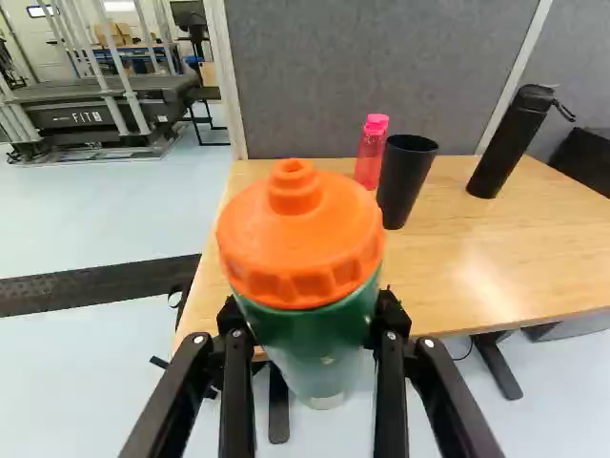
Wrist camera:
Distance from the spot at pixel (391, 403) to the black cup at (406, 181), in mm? Roughly 373 mm.
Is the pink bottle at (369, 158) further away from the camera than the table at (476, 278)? yes
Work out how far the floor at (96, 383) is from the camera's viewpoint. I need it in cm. Maybe 84.2 cm.
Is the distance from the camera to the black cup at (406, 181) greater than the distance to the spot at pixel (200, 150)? no
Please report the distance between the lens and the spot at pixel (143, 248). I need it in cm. Estimated at 138.9 cm.
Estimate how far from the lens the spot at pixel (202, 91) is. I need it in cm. Around 252.1 cm.
